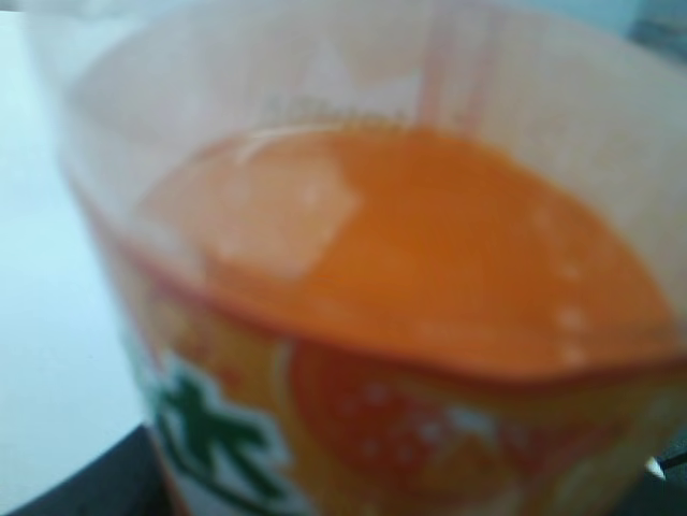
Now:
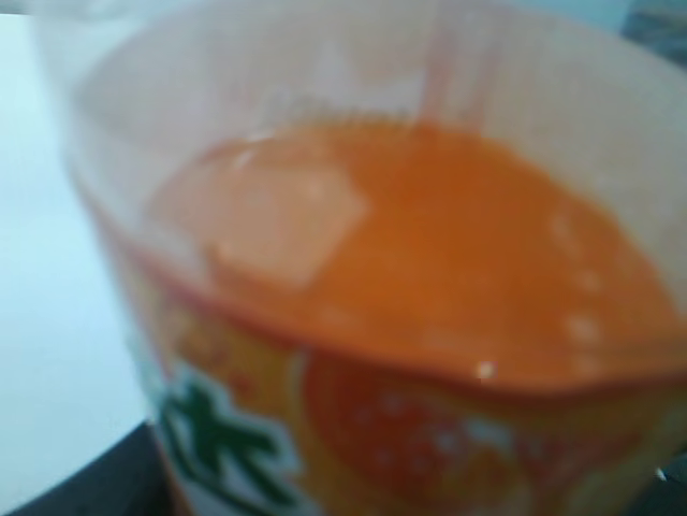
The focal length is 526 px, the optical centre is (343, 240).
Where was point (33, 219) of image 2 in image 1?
[39, 217]
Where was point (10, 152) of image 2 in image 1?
[17, 150]
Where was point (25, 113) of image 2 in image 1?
[32, 111]
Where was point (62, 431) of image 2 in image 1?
[66, 429]
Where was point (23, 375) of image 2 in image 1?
[27, 373]
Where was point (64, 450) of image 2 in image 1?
[68, 449]
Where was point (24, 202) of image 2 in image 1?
[30, 200]
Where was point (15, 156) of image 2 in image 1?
[22, 154]
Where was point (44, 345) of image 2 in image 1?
[49, 343]
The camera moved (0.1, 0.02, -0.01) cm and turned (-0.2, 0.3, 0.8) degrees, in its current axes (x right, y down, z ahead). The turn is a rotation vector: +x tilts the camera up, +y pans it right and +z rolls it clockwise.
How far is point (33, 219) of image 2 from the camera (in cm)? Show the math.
In image 1: (39, 217)
Lens distortion: small
Corrected for the turn = (39, 217) rotated by (0.2, -0.3, -0.8) degrees = (35, 219)
Shift in x = 35 - 33 = 2 px, too small to triangulate
Depth by eye: about 26.8 cm
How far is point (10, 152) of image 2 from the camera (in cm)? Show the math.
In image 1: (17, 150)
Lens distortion: small
Corrected for the turn = (17, 150) rotated by (0.2, -0.3, -0.8) degrees = (12, 152)
Shift in x = 12 - 10 = 2 px, too small to triangulate
Depth by eye: about 31.5 cm
